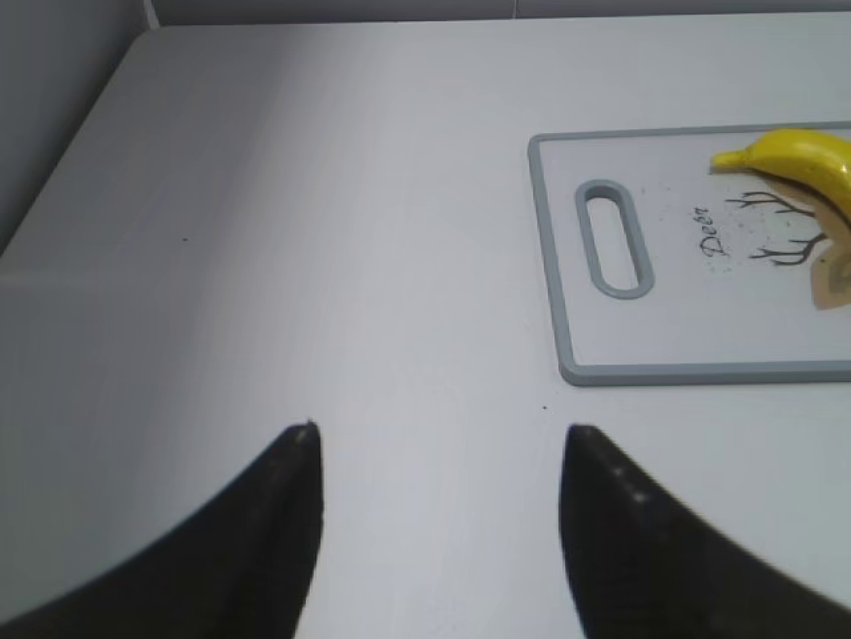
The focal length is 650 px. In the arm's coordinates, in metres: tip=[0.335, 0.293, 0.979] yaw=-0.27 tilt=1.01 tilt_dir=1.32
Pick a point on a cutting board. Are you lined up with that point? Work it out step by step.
Cutting board: pixel (689, 289)
Spot straight below the gripper: below the picture
Offset right in the picture ~ 0.156 m
Offset up in the picture ~ 0.215 m
Picture right, in the arm's axes = (cos(yaw), sin(yaw)) = (cos(-0.27), sin(-0.27)) = (0.964, -0.267)
Picture up, in the arm's axes = (-sin(yaw), cos(yaw)) = (0.267, 0.964)
Move = offset right * picture right + offset up * picture up = 0.156 * (0.964, -0.267) + 0.215 * (0.267, 0.964) = (0.208, 0.166) m
Goal = tip + move = (0.335, 0.293) + (0.208, 0.166) = (0.543, 0.459) m
Length of the move = sqrt(0.208**2 + 0.166**2) = 0.266 m
Lined up (within 0.02 m)? 0.266 >= 0.02, so no
